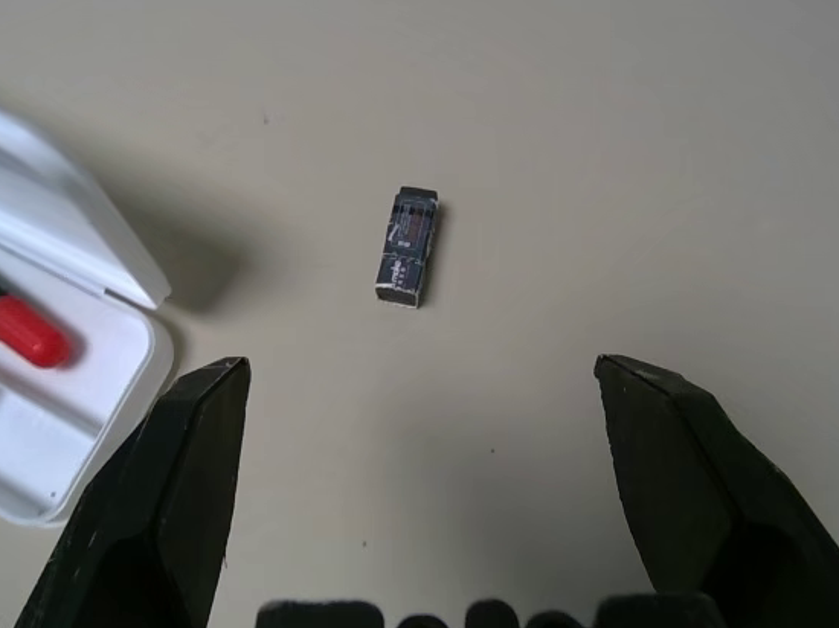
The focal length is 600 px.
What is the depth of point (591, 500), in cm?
20.3
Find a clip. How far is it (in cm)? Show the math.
Pixel: (408, 247)
Opposite edges: (396, 302), (419, 189)
Size in pixels = √((419 − 396)² + (302 − 189)²) = 115 px
Real size ≈ 4.5 cm
Distance from the camera = focal length × real size ÷ size in pixels = 600 × 4.5 ÷ 115 = 23.5 cm
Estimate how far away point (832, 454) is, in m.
0.197
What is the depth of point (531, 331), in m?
0.219
